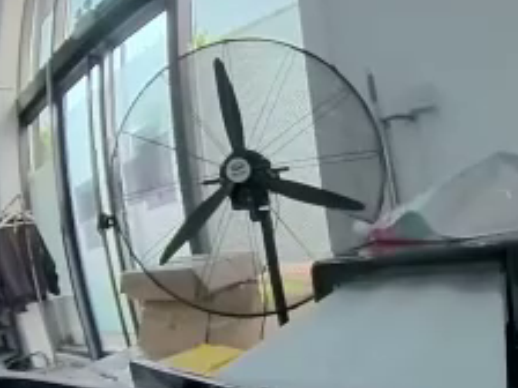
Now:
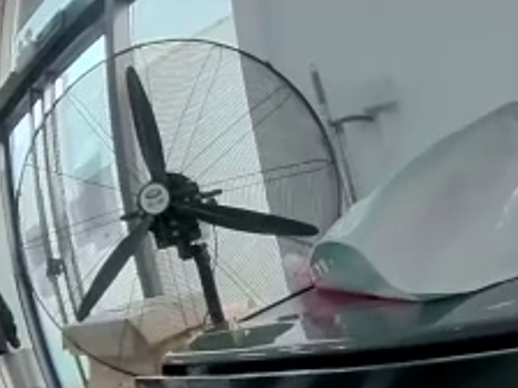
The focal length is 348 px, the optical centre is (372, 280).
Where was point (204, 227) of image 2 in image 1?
[271, 196]
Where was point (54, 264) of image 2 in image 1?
[104, 219]
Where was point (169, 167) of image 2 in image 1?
[248, 145]
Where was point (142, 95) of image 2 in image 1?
[227, 84]
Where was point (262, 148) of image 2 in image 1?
[320, 137]
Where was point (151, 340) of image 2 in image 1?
[211, 288]
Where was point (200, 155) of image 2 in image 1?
[271, 137]
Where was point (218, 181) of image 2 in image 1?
[285, 160]
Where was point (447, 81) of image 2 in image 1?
[479, 93]
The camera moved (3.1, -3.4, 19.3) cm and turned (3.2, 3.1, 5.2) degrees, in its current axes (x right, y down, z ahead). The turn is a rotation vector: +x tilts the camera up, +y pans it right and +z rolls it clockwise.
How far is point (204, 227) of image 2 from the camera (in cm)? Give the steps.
In image 1: (271, 196)
Lens distortion: too large to triangulate
Depth: about 73.9 cm
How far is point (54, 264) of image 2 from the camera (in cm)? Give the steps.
In image 1: (104, 219)
Lens distortion: too large to triangulate
Depth: about 168.3 cm
